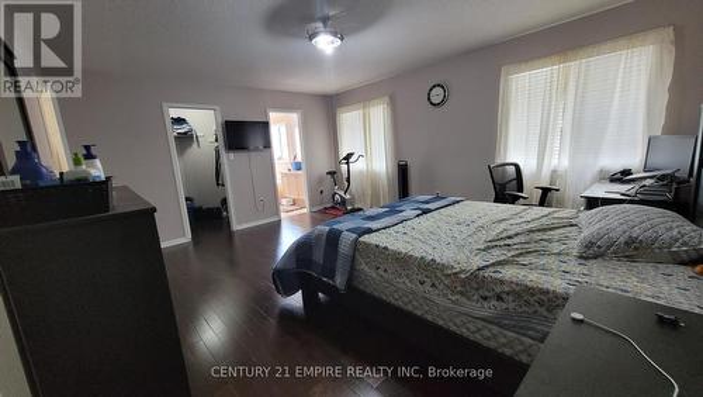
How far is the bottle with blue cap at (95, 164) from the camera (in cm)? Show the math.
Endpoints: (86, 144), (99, 179)
True size ≈ 17.6 cm
Size in pixels = √((99 - 86)² + (179 - 144)²) = 37 px
Focal length ≈ 280 px
Distance from the camera = focal length · true size / size in pixels = 280 · 17.6 / 37 = 133.2 cm
